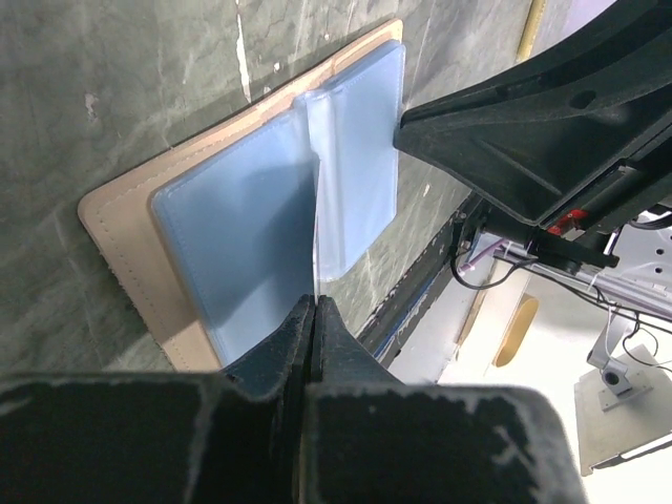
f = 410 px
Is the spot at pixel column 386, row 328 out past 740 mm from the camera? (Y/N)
N.
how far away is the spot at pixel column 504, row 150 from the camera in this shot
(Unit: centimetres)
Approx. 18.6 cm.
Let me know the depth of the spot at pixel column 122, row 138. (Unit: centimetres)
Approx. 10.1 cm.
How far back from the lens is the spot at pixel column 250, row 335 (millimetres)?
Approx. 167 mm.
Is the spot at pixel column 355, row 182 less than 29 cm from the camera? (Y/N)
Y.
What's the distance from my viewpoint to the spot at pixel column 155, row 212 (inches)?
Approx. 4.3 in.
